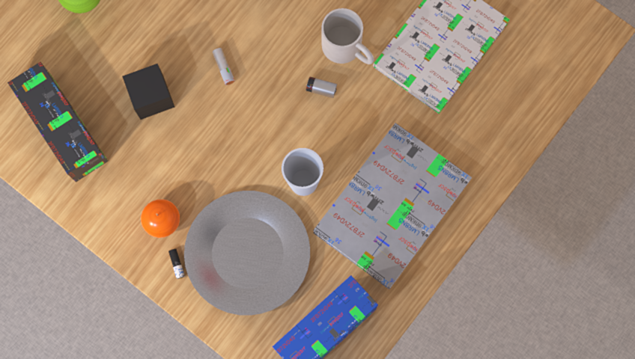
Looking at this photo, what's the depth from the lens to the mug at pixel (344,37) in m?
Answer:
Roughly 1.90 m.
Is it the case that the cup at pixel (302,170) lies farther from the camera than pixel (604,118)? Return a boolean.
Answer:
False
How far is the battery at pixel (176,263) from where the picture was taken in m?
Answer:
Depth: 1.80 m.
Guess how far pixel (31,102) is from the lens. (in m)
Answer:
Roughly 1.81 m from the viewpoint.
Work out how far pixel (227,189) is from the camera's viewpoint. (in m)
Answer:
Close to 1.84 m.
